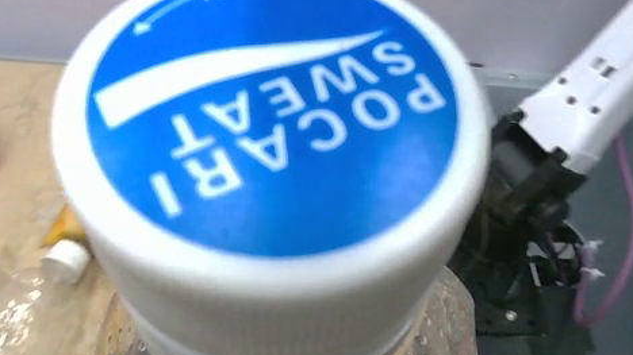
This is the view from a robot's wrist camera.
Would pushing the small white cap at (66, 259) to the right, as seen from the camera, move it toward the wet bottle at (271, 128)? yes
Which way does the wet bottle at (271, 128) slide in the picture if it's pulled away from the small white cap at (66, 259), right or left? right
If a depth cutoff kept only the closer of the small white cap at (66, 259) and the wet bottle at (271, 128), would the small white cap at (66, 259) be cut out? yes
